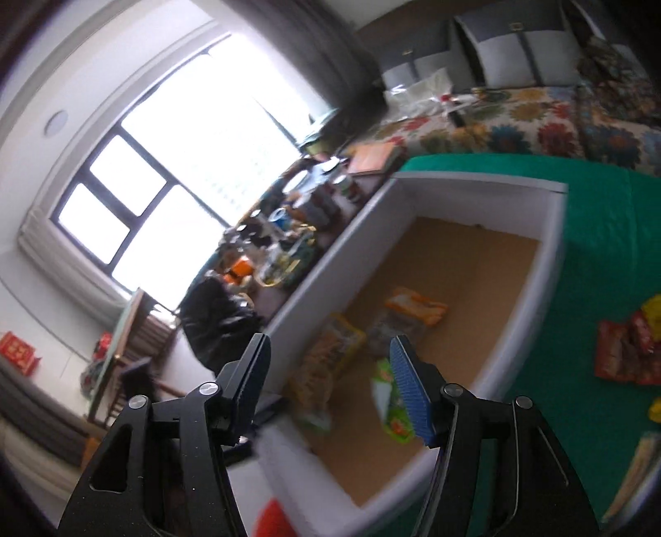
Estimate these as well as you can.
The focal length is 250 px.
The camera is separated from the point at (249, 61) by 2.174 metres.
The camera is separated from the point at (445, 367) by 0.279 metres.
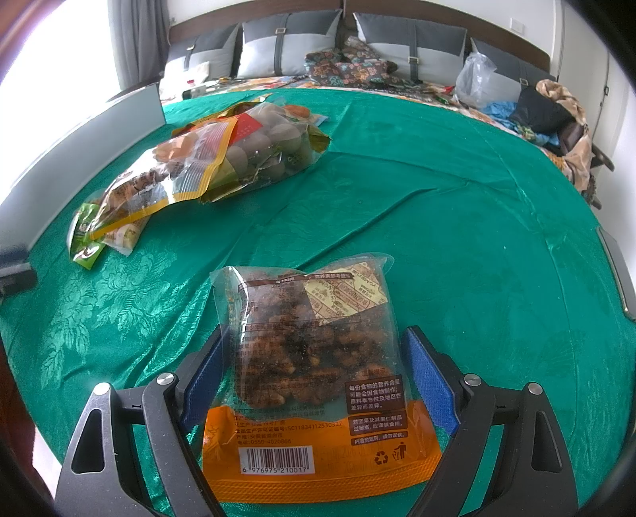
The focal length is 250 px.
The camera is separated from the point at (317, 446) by 0.072 metres.
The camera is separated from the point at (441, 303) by 0.132 metres.
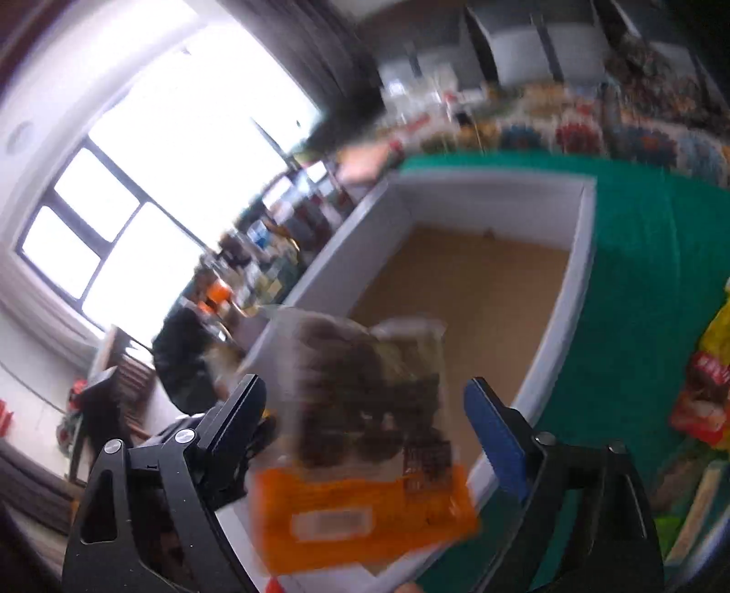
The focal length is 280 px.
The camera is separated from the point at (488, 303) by 0.313 metres.
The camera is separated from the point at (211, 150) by 2.308 metres.
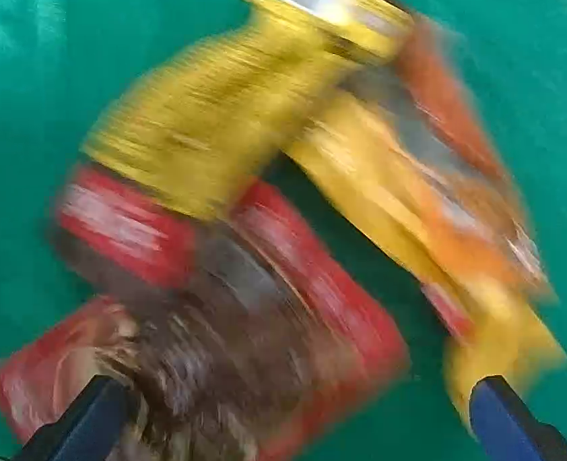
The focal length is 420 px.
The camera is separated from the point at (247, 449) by 0.101 metres.
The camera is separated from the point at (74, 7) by 0.174 metres.
